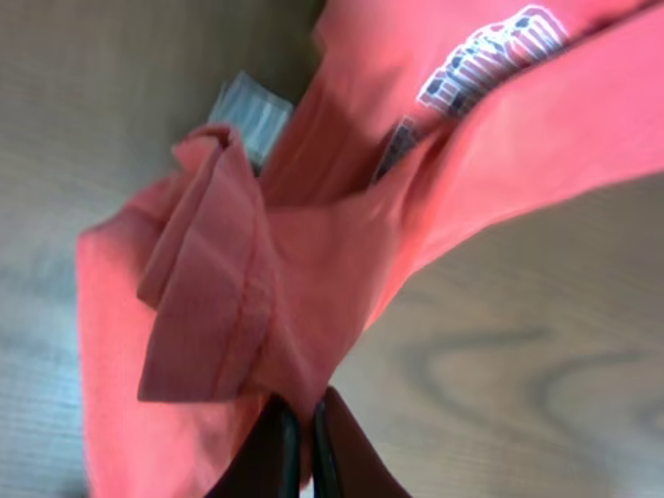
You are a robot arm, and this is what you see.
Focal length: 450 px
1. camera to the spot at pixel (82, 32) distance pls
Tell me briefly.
Estimated at 22.0 cm.
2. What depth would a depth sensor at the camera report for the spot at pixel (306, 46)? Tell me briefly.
25.1 cm from the camera.
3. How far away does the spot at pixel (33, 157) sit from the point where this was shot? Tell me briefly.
Depth: 21.9 cm.
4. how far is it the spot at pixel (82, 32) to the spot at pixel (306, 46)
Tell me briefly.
That's roughly 11.7 cm.
